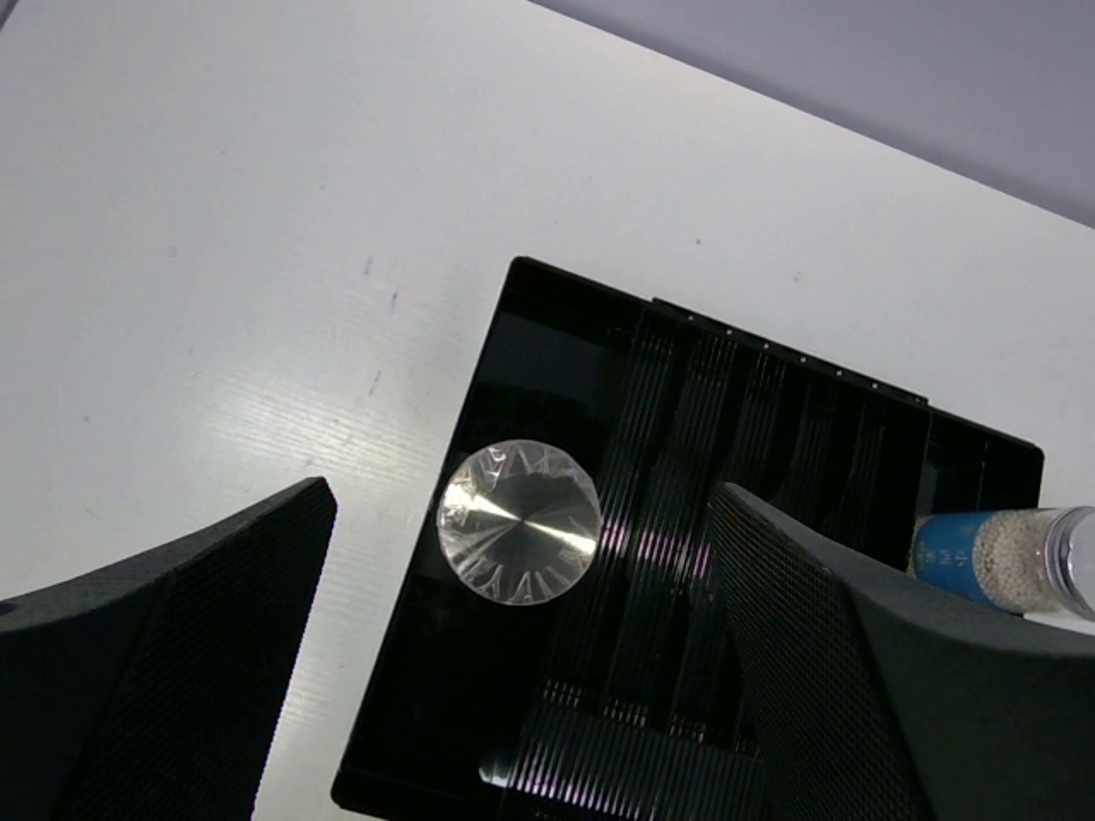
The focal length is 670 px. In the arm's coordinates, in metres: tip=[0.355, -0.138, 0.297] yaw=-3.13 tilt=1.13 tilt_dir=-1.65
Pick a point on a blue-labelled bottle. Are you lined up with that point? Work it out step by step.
Blue-labelled bottle: pixel (1001, 561)
Where the gripper would land, going straight down: (473, 531)
Offset right in the picture: about 0.294 m
Offset up in the picture: about -0.007 m
Picture right, in the arm's axes = (cos(yaw), sin(yaw)) = (cos(-3.13), sin(-3.13)) = (-1.000, -0.012)
Picture up, in the arm's axes = (-sin(yaw), cos(yaw)) = (0.012, -1.000)
Move = offset right * picture right + offset up * picture up = 0.294 * (-1.000, -0.012) + (-0.007) * (0.012, -1.000) = (-0.294, 0.003) m
Target = tip + move = (0.355, -0.138) + (-0.294, 0.003) = (0.061, -0.135) m
Distance to move = sqrt((-0.294)^2 + 0.003^2) = 0.294 m
Lined up (within 0.02 m)? 0.294 >= 0.02, so no
